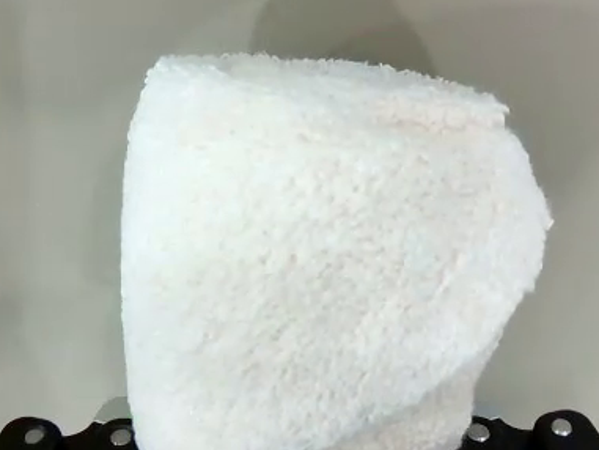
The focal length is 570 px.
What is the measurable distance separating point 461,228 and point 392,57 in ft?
0.198

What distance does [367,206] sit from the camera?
7.7 cm

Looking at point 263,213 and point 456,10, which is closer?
point 263,213

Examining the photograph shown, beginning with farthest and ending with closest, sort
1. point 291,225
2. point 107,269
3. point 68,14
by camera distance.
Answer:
point 107,269
point 68,14
point 291,225

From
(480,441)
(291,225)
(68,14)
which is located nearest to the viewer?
(291,225)

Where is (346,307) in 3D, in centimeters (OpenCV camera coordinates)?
(0.7, 1.2, 7.9)

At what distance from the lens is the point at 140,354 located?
0.085 metres

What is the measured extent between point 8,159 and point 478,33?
0.135m

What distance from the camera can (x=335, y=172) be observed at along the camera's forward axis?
0.077m

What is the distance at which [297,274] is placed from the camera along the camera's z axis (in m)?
0.078

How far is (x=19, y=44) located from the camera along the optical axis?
14.2 centimetres

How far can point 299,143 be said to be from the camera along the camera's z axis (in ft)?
0.253

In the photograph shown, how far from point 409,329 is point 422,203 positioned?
0.060ft

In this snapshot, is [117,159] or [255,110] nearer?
[255,110]

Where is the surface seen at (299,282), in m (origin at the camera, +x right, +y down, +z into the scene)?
(0.000, 0.008, 0.078)

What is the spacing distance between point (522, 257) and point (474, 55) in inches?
2.33

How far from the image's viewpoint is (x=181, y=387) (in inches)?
3.27

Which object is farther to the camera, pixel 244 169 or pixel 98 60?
pixel 98 60

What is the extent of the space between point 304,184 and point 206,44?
0.237ft

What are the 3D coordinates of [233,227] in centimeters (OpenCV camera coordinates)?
(-0.9, 0.0, 7.8)

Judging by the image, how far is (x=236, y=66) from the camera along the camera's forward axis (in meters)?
0.086

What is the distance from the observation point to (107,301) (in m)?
0.165

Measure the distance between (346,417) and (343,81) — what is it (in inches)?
2.00
